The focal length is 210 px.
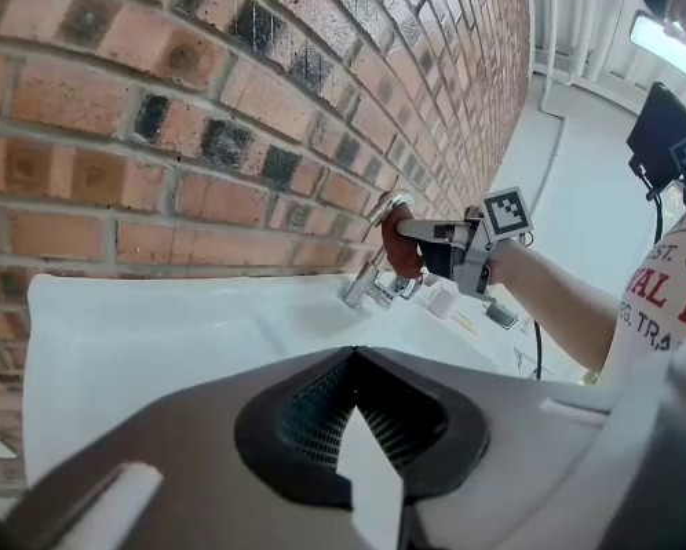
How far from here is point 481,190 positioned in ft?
3.81

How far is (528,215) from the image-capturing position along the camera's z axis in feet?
0.69

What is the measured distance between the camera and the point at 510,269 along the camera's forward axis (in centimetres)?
23.9

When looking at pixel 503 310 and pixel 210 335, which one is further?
pixel 503 310

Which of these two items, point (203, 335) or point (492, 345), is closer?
point (203, 335)

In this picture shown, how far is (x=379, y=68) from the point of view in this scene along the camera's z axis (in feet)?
0.72

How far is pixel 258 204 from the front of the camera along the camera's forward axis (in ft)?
0.81

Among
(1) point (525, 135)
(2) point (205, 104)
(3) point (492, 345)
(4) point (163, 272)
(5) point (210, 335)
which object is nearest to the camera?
(2) point (205, 104)

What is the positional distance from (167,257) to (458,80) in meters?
0.69

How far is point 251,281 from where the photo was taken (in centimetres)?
30.7

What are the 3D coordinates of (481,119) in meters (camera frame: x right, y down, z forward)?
(0.529, -0.581, 0.567)

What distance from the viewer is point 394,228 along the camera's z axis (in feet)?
1.04

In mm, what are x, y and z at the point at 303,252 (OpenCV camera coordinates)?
(-69, -38, 360)

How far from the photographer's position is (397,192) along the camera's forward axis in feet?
0.99

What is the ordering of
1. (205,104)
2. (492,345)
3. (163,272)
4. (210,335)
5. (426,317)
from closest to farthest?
(205,104)
(163,272)
(210,335)
(426,317)
(492,345)

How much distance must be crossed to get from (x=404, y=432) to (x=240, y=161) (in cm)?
26.6

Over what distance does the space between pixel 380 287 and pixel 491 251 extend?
0.25 metres

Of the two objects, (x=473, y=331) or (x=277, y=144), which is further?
(x=473, y=331)

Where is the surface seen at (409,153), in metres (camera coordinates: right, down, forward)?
(0.147, -0.265, 0.397)

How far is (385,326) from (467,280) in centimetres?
25.9

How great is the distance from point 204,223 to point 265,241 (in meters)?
0.09

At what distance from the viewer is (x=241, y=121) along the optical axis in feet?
0.56

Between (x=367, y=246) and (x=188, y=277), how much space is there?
0.38m
